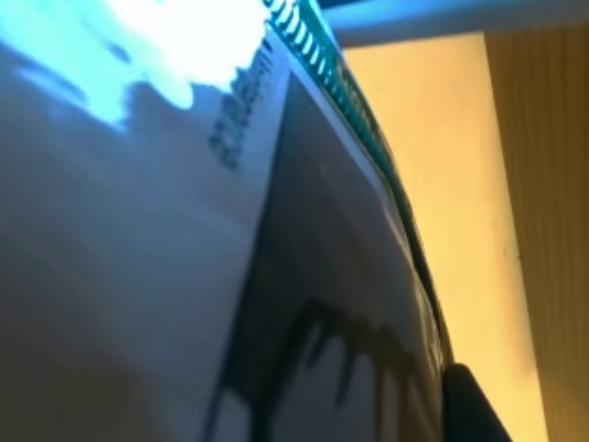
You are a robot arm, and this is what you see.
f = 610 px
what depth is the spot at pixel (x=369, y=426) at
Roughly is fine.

7 centimetres.

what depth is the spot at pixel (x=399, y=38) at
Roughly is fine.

9 centimetres.

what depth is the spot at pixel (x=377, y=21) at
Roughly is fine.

10 centimetres.

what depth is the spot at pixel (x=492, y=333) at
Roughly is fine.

28 centimetres.

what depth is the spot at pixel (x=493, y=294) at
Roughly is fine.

27 centimetres.

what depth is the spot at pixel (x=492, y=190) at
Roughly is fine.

25 centimetres.

